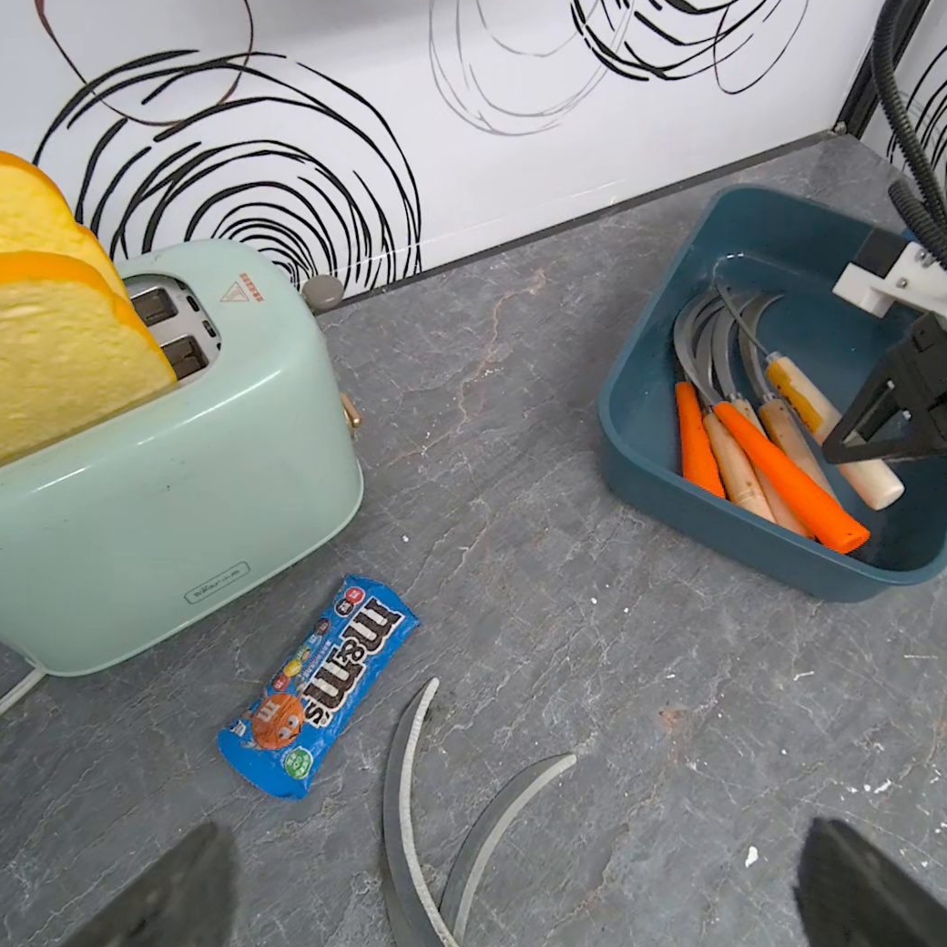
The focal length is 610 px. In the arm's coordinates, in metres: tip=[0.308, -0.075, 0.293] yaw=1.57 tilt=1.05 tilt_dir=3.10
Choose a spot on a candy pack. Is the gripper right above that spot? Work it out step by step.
Candy pack: at (320, 684)
Spot straight below the gripper: (482, 903)
Error right in the picture ~ -0.103 m
Error up in the picture ~ 0.107 m
Picture right, in the arm's axes = (cos(yaw), sin(yaw)) = (cos(1.57), sin(1.57)) = (0.001, 1.000)
Picture up, in the arm's axes = (-sin(yaw), cos(yaw)) = (-1.000, 0.001)
Move = error right * picture right + error up * picture up = -0.103 * (0.001, 1.000) + 0.107 * (-1.000, 0.001) = (-0.107, -0.103) m
New position = tip + move = (0.308, -0.075) + (-0.107, -0.103) = (0.201, -0.178) m
Length of the move = sqrt((-0.107)**2 + (-0.103)**2) = 0.149 m
Lined up (within 0.02 m)? 0.149 >= 0.02, so no
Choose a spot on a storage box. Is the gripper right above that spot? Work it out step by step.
Storage box: at (737, 535)
Spot straight below the gripper: (482, 903)
Error right in the picture ~ 0.166 m
Error up in the picture ~ 0.196 m
Picture right, in the arm's axes = (cos(yaw), sin(yaw)) = (cos(1.57), sin(1.57)) = (0.001, 1.000)
Picture up, in the arm's axes = (-sin(yaw), cos(yaw)) = (-1.000, 0.001)
Move = error right * picture right + error up * picture up = 0.166 * (0.001, 1.000) + 0.196 * (-1.000, 0.001) = (-0.196, 0.166) m
New position = tip + move = (0.308, -0.075) + (-0.196, 0.166) = (0.112, 0.091) m
Length of the move = sqrt((-0.196)**2 + 0.166**2) = 0.257 m
Lined up (within 0.02 m)? 0.257 >= 0.02, so no
